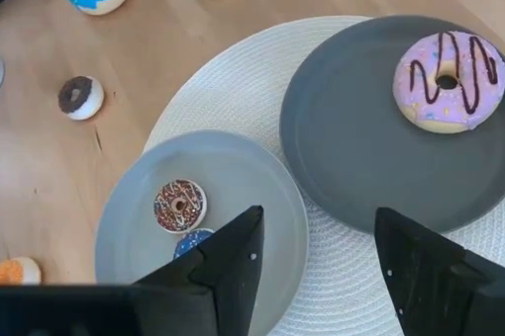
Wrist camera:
Tell me if the fingertips are on the left or right side of the small sprinkled mini donut near (180, 198) as seen in the image.
a. left b. right
b. right
which way from the gripper is the pink-iced donut near (454, 54) in the image, left or right?
a. left b. right
b. right
In the wrist camera image, which vertical direction is the pink-iced donut near (454, 54) from the small sprinkled mini donut near (180, 198)? Choose down or up.
a. up b. down
a. up
